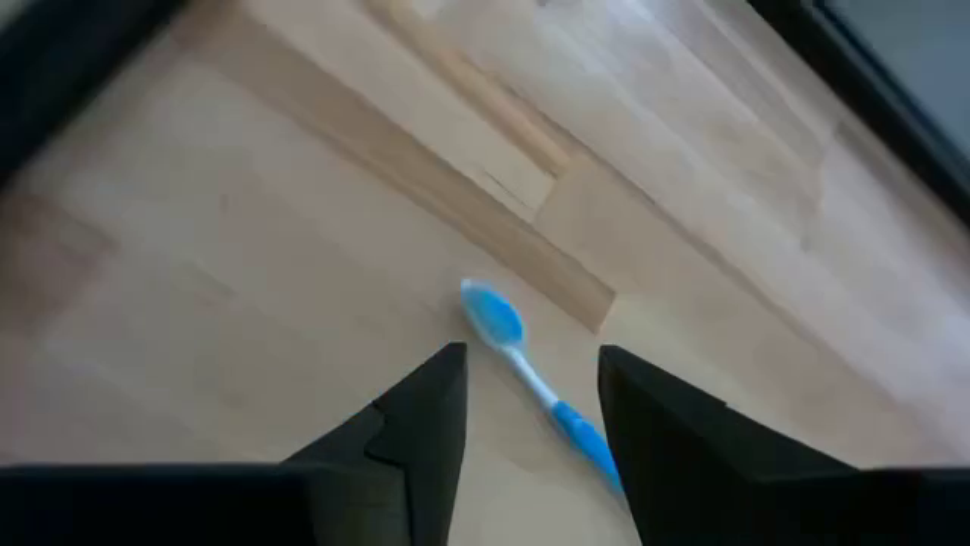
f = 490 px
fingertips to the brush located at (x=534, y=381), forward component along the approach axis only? 8.4 centimetres
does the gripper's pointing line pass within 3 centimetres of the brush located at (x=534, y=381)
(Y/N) N
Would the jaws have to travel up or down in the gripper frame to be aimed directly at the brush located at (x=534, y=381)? down
